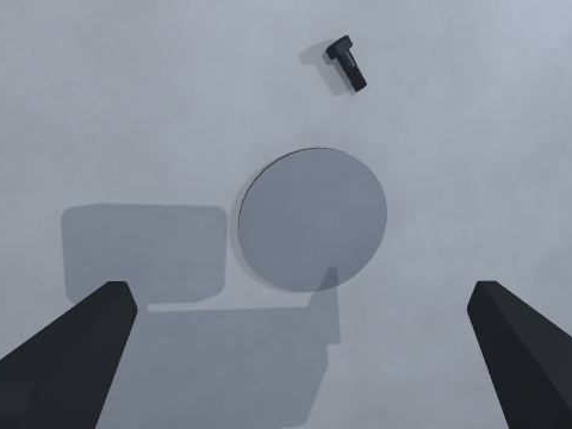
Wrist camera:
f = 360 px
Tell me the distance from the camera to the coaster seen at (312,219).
~22.0 centimeters
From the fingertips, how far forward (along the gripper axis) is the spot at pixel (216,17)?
~12.6 centimeters
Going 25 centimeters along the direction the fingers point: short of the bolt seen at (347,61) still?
no
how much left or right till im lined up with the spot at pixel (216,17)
4.2 centimeters left
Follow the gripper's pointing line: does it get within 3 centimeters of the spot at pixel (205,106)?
no
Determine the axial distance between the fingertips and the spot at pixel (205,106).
~11.3 centimeters
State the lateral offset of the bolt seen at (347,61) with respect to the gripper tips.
2.3 centimeters right
